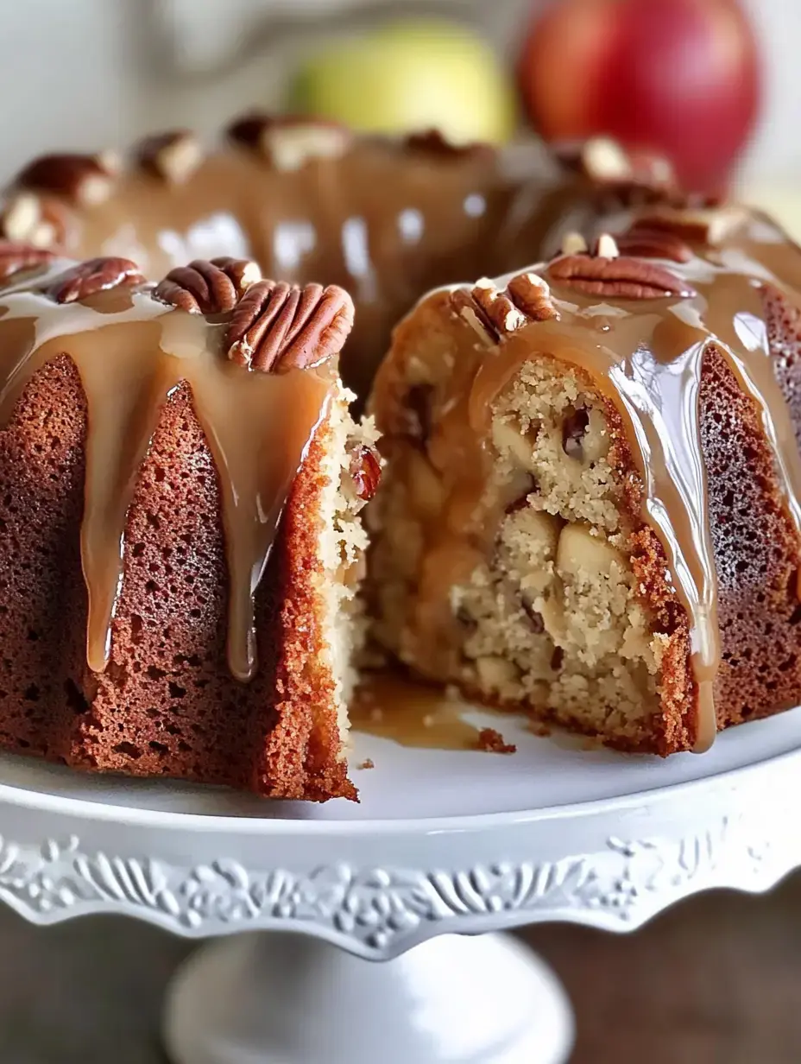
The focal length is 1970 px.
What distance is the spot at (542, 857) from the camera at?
About 0.374 m.
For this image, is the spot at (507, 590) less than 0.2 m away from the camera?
No.
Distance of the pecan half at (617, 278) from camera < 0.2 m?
No.
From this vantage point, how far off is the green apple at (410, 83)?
About 0.651 m.
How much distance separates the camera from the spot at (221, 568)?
About 0.391 m.
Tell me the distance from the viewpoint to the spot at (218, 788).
About 0.398 m.
